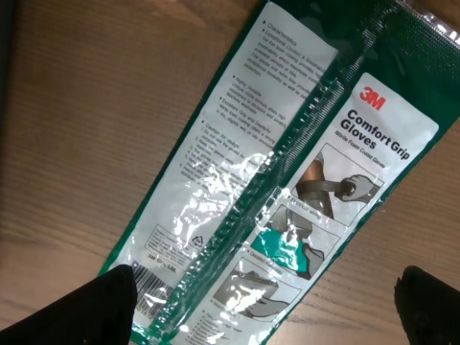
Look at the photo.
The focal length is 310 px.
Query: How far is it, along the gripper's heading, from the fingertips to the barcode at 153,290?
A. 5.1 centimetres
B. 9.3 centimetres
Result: B
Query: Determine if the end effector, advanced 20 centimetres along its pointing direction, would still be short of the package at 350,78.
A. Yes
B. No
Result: B
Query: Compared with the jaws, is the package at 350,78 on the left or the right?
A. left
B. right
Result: B
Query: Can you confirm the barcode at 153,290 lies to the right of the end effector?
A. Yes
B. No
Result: B
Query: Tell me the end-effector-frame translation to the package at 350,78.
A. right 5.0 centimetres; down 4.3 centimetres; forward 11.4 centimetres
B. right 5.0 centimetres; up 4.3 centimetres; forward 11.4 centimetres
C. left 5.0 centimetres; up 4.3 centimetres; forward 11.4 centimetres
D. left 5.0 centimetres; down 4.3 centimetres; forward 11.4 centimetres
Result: B
